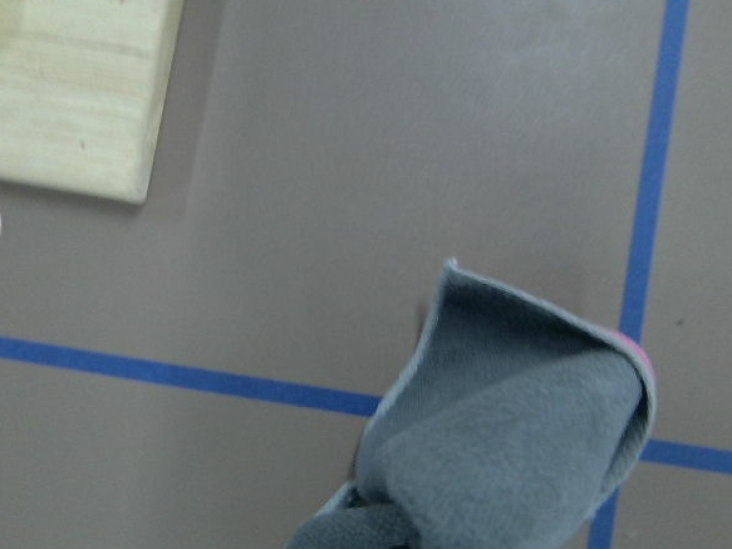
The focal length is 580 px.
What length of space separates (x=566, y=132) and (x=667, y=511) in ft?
0.561

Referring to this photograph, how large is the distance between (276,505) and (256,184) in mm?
147

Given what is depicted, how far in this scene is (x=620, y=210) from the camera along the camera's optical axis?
25.5cm

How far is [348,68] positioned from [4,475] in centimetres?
25.0

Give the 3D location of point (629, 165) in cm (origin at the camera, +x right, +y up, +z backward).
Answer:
(11.7, 4.8, -25.5)

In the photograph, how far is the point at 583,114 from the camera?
0.257 m

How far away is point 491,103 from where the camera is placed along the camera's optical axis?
260 millimetres

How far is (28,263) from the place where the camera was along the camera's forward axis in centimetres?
27.6

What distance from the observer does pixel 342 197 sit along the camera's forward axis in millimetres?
265

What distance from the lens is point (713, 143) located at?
0.252 meters

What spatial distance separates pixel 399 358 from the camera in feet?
0.858

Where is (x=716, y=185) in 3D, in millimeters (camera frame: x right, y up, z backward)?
(153, 39, -252)

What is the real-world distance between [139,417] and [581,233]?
21.8cm

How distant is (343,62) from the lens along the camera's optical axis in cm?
26.6

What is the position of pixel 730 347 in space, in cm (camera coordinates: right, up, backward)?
(15.8, -3.2, -25.0)

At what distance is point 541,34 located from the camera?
0.259 meters

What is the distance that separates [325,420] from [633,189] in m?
0.171

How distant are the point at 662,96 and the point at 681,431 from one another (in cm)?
14.7
